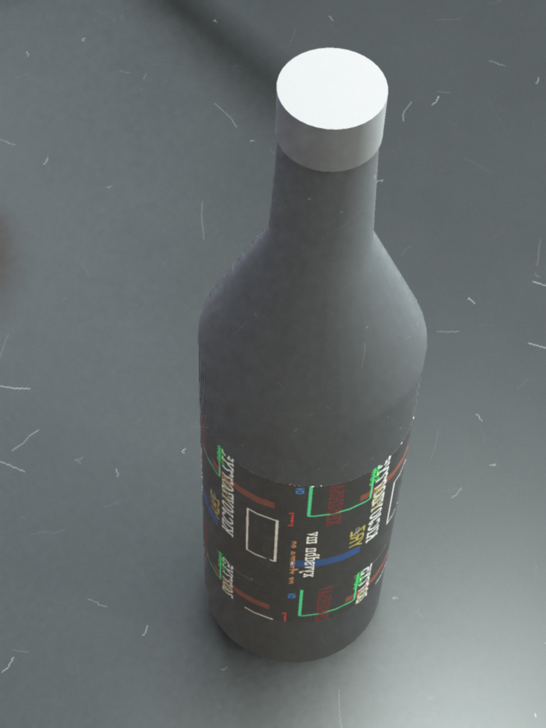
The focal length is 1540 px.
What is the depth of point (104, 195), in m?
0.781
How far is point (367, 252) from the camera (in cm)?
46.1
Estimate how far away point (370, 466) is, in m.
0.518
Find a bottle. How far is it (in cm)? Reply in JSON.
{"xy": [308, 381], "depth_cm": 47.8}
